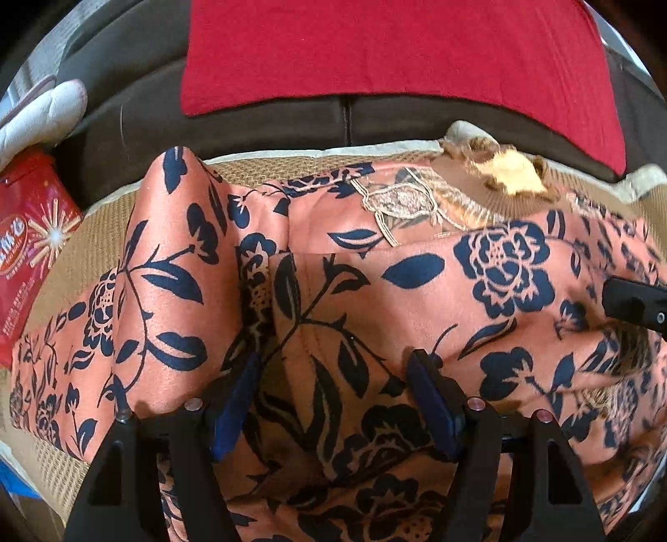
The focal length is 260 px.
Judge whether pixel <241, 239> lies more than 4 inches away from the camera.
Yes.
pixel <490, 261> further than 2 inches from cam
Yes.
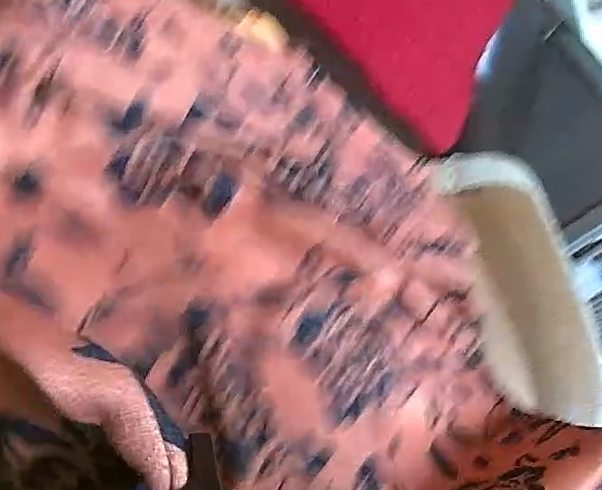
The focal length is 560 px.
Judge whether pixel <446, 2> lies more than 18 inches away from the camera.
Yes.
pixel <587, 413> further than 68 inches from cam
No.
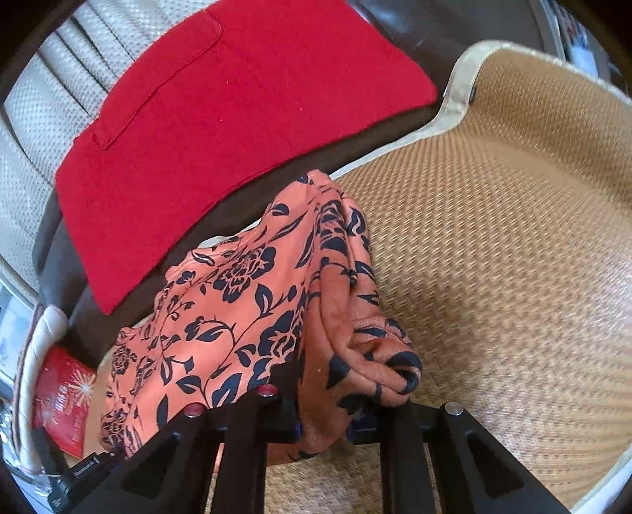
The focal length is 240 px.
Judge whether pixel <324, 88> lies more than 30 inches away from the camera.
No.
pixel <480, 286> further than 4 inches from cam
Yes.
